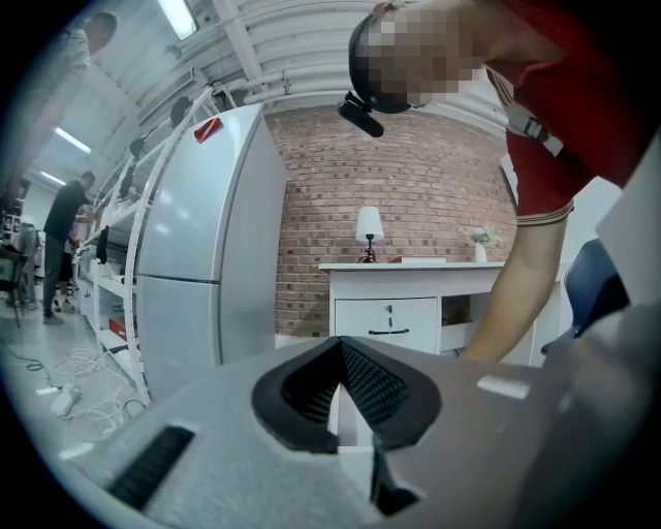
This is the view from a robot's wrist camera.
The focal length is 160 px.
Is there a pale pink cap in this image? No
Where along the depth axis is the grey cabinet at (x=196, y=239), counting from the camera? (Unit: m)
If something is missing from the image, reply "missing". 0.417 m
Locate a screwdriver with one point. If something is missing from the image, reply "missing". missing
